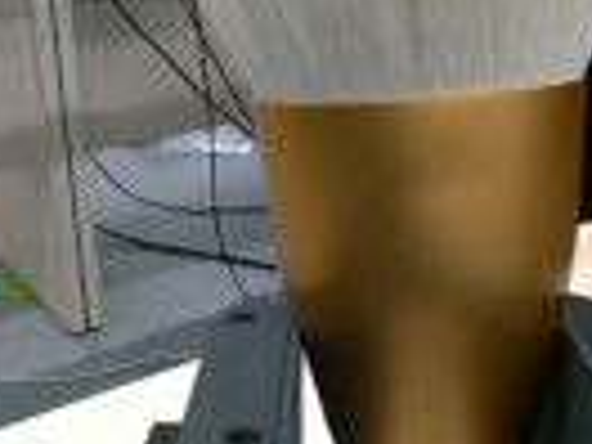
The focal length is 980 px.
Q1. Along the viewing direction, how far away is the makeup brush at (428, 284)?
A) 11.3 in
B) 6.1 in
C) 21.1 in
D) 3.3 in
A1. D

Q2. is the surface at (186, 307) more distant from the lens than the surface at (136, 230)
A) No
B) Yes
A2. A

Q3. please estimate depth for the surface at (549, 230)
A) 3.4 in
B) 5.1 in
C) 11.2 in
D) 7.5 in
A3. A

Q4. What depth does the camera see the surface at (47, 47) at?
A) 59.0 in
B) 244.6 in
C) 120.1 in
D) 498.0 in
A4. A

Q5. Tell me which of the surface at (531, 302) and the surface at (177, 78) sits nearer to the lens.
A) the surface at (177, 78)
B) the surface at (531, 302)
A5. B

